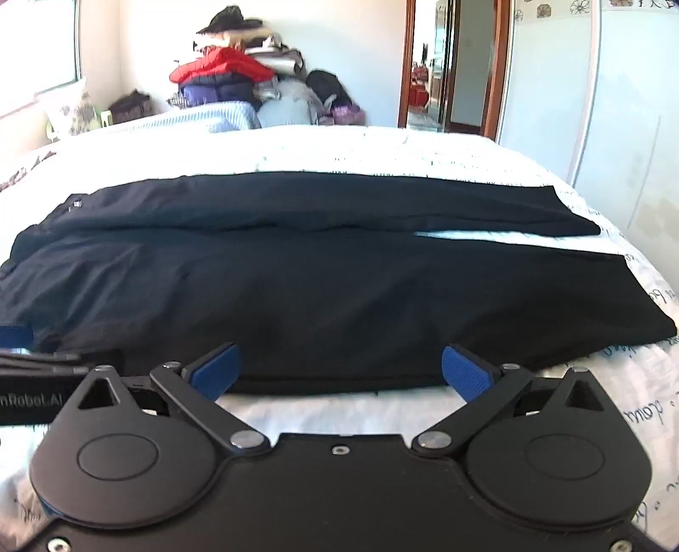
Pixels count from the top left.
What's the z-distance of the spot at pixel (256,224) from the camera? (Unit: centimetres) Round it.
Roughly 25 centimetres.

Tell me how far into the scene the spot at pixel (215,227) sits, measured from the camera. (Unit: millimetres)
Roughly 254 millimetres.

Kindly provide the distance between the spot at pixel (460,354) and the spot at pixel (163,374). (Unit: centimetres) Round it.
Roughly 10 centimetres.

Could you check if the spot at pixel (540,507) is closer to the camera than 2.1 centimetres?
No.

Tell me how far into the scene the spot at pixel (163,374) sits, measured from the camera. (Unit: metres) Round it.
Roughly 0.08 metres.

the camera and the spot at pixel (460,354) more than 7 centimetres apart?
Yes.

